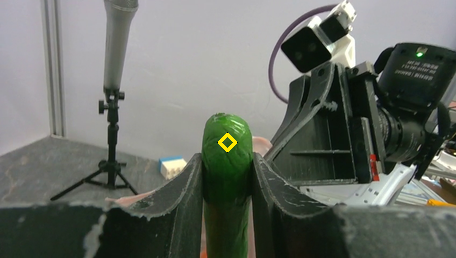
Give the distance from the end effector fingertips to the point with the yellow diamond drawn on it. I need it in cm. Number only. 3.7
